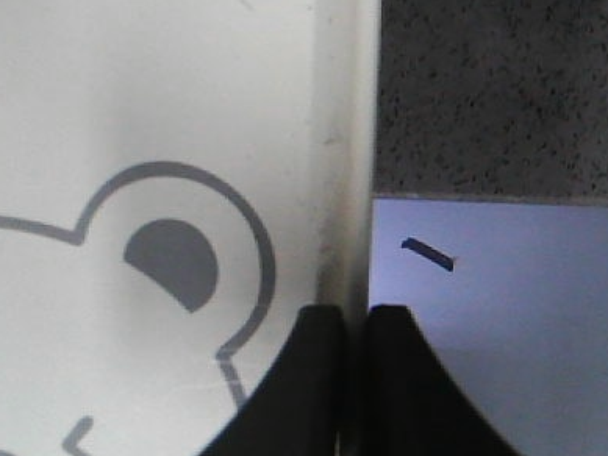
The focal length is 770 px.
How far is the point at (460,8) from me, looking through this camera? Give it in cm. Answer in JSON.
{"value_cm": 27.4}

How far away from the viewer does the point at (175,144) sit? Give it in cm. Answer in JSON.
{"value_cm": 14.7}

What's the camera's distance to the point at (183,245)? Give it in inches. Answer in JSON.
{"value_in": 5.7}

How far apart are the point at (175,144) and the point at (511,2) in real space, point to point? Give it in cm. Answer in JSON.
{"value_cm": 17.1}

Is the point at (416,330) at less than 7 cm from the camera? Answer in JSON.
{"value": false}

